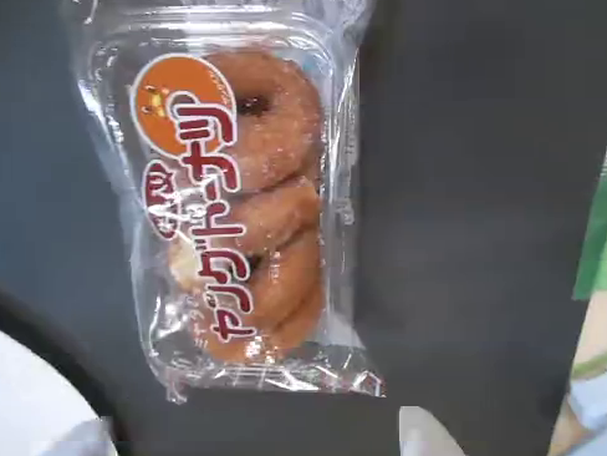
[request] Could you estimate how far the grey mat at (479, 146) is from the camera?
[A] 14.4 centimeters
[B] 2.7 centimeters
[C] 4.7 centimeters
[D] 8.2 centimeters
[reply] [A]
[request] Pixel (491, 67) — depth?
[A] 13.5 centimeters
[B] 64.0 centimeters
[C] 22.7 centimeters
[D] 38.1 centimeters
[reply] [A]
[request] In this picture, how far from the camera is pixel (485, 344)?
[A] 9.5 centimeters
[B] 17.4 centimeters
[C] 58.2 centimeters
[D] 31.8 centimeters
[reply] [B]
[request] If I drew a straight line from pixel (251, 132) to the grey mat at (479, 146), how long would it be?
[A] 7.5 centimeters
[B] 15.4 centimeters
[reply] [A]
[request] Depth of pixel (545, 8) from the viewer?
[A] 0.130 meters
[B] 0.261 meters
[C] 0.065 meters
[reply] [A]
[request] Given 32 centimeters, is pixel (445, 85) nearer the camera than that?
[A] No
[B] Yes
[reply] [B]
